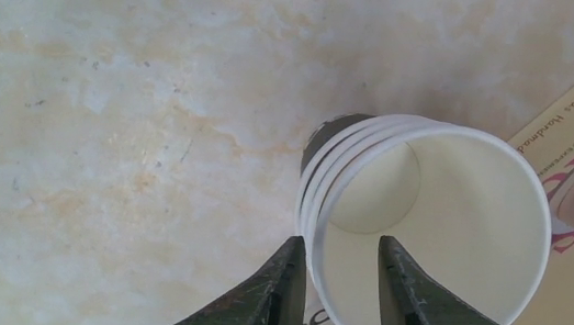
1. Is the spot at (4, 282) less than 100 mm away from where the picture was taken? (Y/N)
N.
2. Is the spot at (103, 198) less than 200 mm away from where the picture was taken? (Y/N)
N.
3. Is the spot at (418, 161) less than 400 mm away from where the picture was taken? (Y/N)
Y.
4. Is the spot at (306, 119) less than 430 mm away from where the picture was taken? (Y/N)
Y.
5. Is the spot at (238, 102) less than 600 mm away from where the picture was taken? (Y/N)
Y.
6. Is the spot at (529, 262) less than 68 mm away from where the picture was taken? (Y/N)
N.
